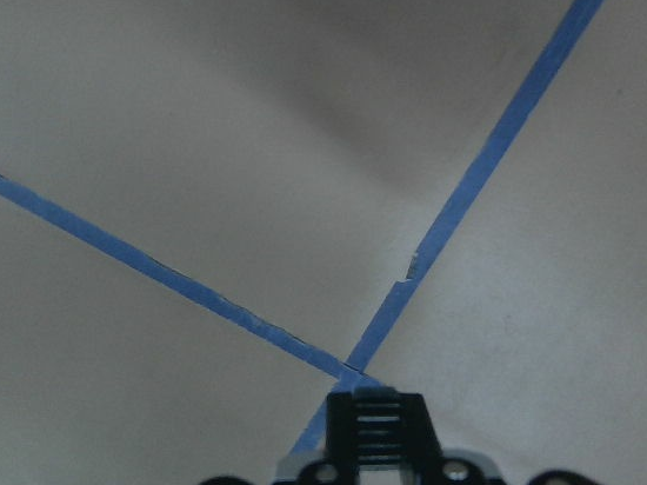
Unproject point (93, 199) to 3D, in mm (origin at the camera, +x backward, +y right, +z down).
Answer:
(-251, -105, -20)

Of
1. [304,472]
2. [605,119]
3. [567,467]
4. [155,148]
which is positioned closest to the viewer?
[304,472]

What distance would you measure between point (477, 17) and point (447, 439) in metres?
0.194

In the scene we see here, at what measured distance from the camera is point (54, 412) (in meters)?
0.286

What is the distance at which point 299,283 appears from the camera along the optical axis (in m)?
0.252

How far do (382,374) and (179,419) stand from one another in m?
0.106

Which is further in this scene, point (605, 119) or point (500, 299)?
point (500, 299)

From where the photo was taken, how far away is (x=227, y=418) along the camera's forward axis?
0.907 ft

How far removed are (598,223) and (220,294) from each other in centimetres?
17.2

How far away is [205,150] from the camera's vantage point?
0.786 feet

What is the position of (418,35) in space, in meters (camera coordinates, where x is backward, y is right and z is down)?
(-0.218, 0.038, -0.084)

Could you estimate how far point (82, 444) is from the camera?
11.42 inches

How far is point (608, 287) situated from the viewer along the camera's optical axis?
0.238 metres

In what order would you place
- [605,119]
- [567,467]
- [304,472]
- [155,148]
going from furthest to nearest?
[567,467]
[155,148]
[605,119]
[304,472]

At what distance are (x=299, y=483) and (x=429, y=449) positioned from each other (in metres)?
0.032

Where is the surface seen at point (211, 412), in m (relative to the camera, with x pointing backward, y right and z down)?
(-0.276, -0.056, 0.085)

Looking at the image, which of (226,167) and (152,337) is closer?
(226,167)

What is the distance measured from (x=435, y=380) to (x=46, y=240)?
0.195 metres

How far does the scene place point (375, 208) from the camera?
0.239 meters

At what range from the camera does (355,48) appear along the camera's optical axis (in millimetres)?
221

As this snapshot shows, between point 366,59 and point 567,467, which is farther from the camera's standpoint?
point 567,467

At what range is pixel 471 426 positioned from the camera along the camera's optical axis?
0.264 m

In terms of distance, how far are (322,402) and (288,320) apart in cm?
4.5
